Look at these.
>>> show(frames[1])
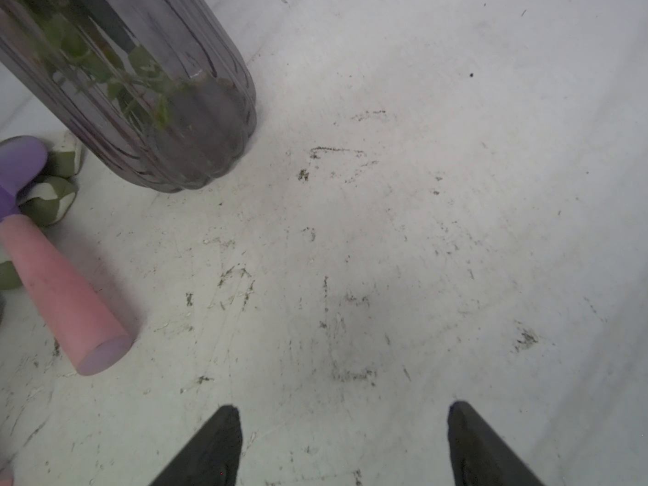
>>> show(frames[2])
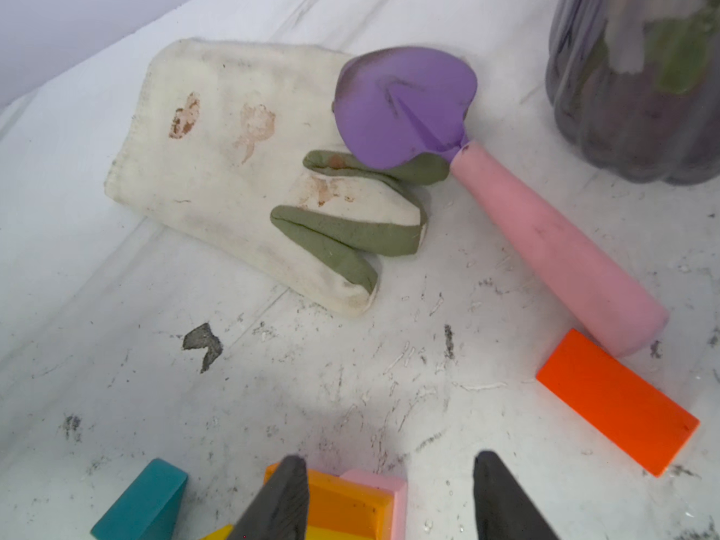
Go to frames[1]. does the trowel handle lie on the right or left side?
left
